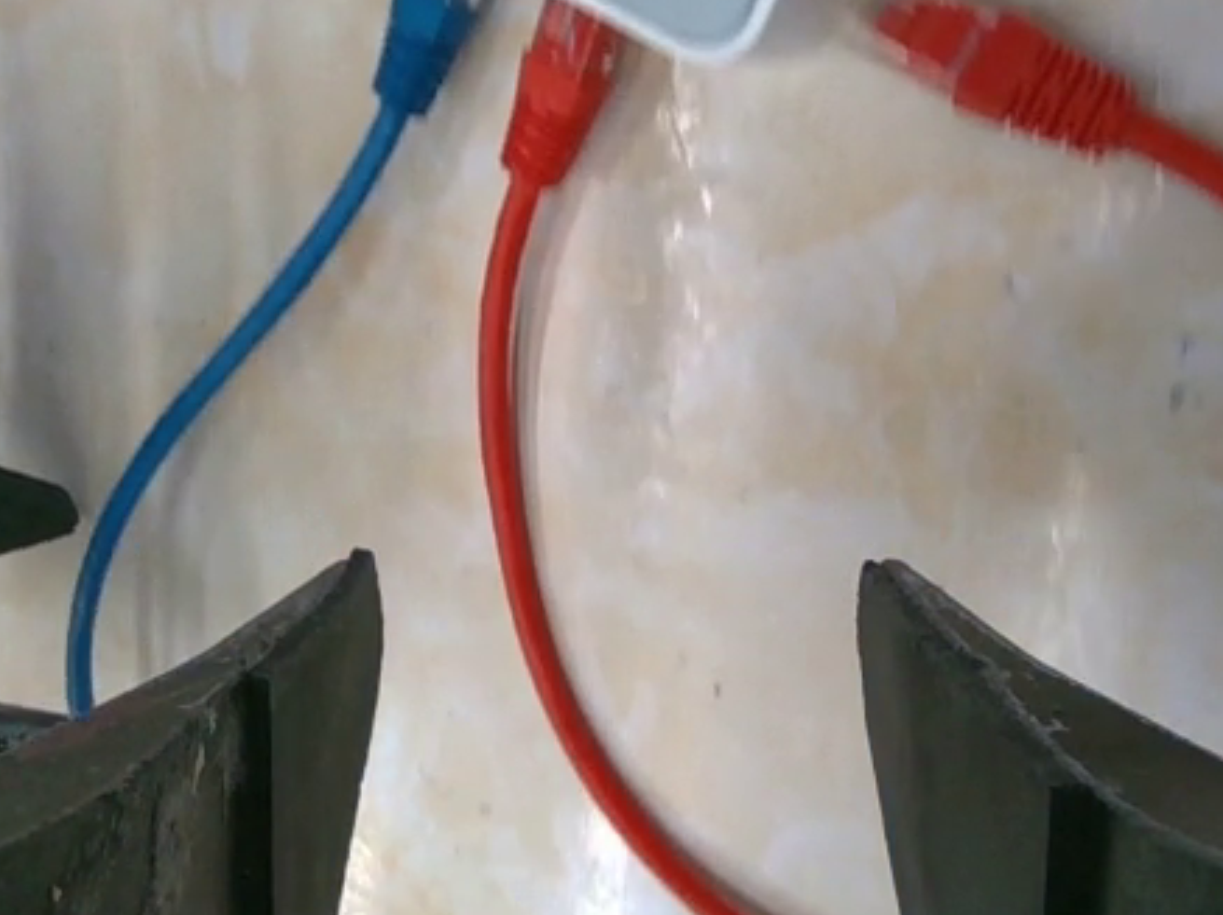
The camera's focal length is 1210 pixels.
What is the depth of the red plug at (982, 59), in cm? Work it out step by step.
True span ≈ 4.0 cm
Opposite edges: (874, 19), (1139, 117)
Span in pixels = √((1139 − 874)² + (117 − 19)²) = 283 px
Depth = focal length × true span / span in pixels = 1210 × 4.0 / 283 = 17.1 cm
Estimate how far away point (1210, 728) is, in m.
0.18
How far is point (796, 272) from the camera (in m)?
0.20
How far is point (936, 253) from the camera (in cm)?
18.4
